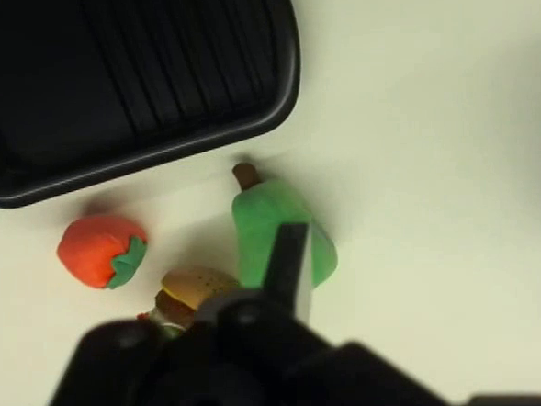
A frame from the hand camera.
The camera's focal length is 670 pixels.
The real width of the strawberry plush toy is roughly 0.053 meters.
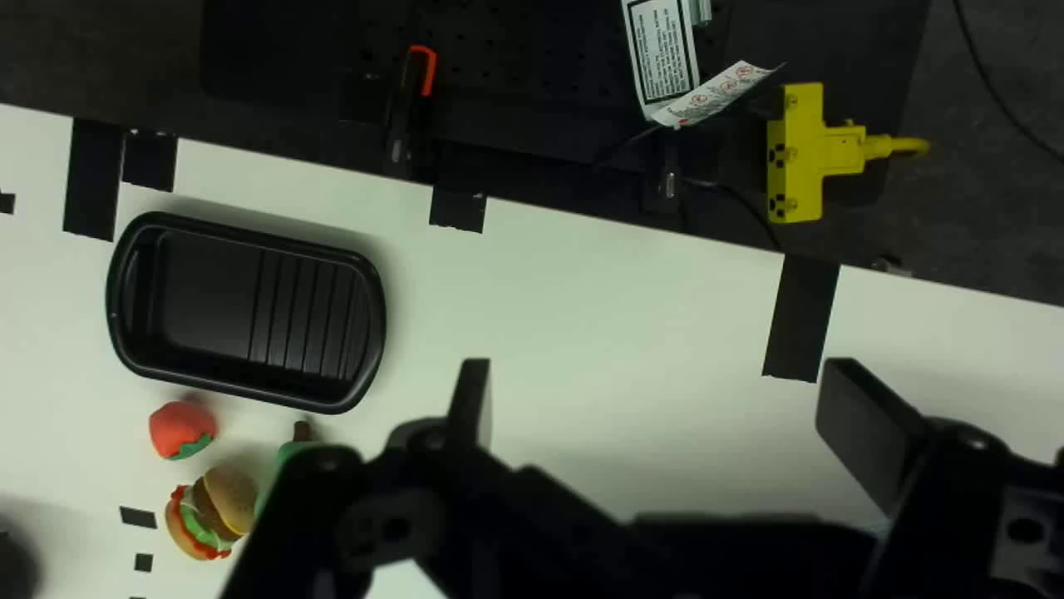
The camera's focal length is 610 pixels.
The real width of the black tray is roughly 0.151 meters.
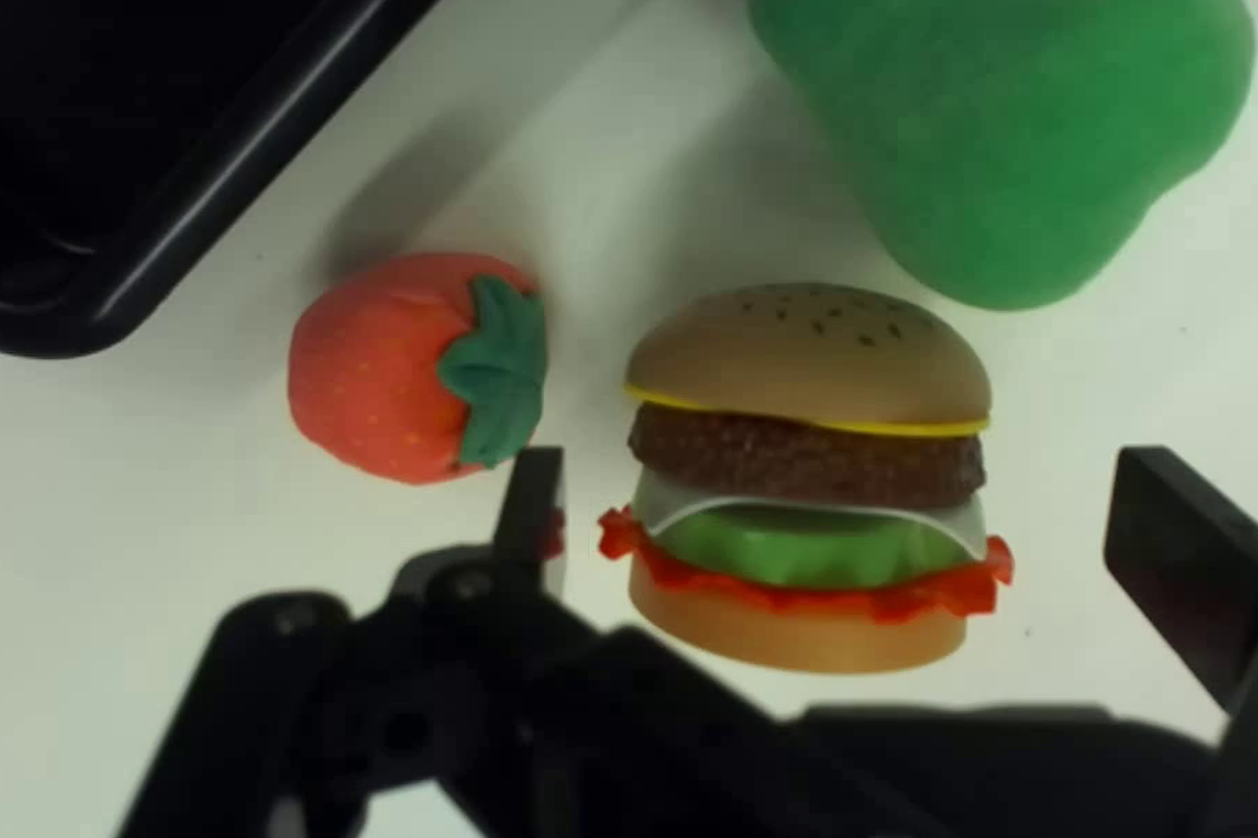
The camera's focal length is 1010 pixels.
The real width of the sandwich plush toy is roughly 0.056 meters.
